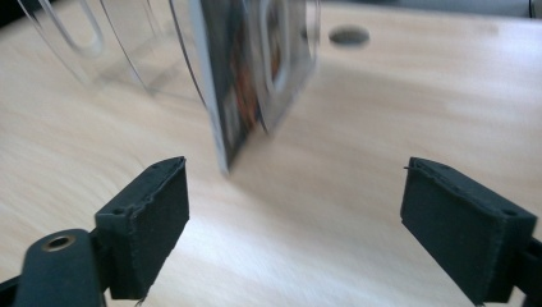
Along the viewing direction, how far away is the book @ 237,82 in inches? Number only. -> 7.3
In three-dimensional space, how far apart are the book @ 237,82 and the point at 524,215 in inches? Number only. -> 6.2
Estimate how far from the lens the point at 51,122 is. (Unit: inches) Number only. -> 12.1
Give the range difference of the point at 536,172 relative to the point at 524,215. (Unit: inches) Number only. -> 5.5
